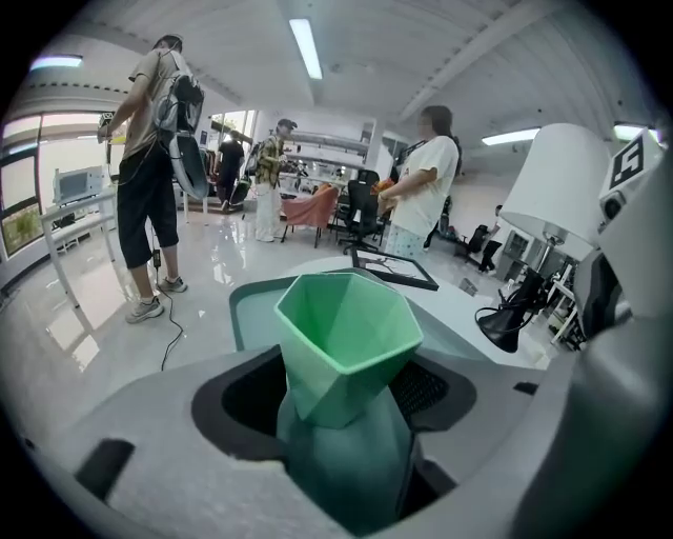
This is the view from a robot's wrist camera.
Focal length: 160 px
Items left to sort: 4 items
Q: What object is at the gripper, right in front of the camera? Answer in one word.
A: Cup
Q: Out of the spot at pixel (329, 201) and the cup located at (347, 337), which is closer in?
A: The cup located at (347, 337).
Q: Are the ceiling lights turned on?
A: Yes, the ceiling lights are on.
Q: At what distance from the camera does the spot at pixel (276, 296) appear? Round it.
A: 21 centimetres.
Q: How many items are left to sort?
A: 4 items
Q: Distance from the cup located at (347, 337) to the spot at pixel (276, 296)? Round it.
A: 14 centimetres.
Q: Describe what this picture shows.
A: A wide-angle view of a bright indoor workspace with a green angular container in front of the camera, a lamp with a white shade on the right, and several people standing around the room.
